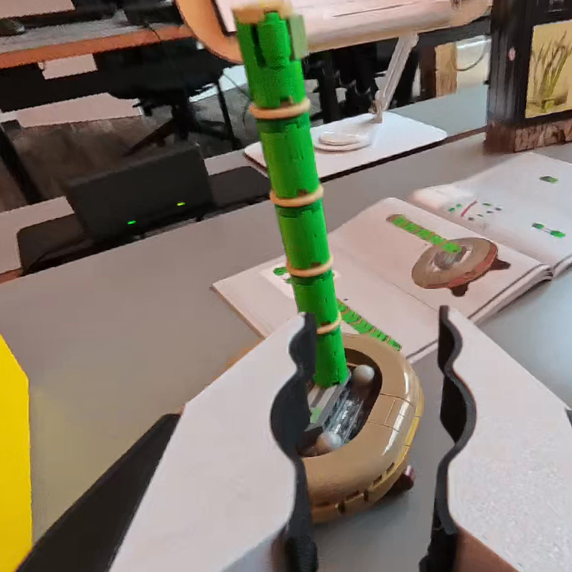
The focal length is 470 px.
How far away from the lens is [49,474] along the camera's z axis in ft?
0.880

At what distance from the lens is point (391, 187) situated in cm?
50.4

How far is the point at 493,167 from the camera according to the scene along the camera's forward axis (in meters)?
0.505

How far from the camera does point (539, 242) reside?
355 millimetres

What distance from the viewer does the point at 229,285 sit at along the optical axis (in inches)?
15.50

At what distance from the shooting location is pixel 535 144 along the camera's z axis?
527 millimetres

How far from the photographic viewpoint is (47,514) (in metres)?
0.246

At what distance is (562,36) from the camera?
478mm
